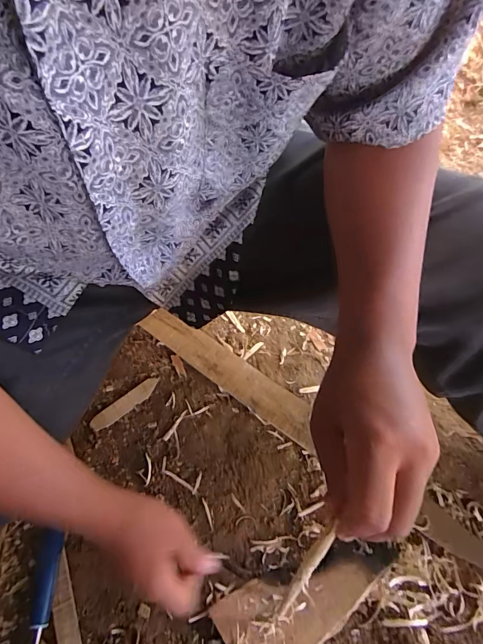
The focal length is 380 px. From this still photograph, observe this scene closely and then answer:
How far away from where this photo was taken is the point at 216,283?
0.39m

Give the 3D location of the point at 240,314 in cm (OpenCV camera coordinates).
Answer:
(-0.4, -1.3, 64.4)

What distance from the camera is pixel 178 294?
1.296 ft

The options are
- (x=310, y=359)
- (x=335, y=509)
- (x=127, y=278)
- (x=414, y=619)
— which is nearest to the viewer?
(x=335, y=509)

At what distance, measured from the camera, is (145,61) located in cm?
18.0

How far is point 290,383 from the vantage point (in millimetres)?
592

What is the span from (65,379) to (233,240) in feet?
0.68

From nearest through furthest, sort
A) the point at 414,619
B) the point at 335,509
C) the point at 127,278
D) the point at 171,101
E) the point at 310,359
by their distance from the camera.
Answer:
the point at 171,101
the point at 335,509
the point at 127,278
the point at 414,619
the point at 310,359

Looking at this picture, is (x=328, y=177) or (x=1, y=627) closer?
(x=328, y=177)

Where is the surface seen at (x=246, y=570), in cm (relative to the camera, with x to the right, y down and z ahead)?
(0.3, 28.3, 45.2)

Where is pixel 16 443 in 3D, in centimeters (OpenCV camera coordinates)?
(-16.8, 9.0, 27.5)

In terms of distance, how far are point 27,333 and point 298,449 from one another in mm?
375

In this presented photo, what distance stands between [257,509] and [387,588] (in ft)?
0.53

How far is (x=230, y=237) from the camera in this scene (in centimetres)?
37.0

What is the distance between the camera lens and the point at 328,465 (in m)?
0.28

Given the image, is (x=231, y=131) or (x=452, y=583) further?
(x=452, y=583)

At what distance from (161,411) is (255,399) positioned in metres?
0.14

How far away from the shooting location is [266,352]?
0.62m

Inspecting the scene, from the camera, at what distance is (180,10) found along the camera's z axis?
0.17 m

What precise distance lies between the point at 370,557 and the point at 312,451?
0.421ft

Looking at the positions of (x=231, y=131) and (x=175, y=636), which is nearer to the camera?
(x=231, y=131)

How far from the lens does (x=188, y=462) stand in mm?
500

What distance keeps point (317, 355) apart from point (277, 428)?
5.79 inches
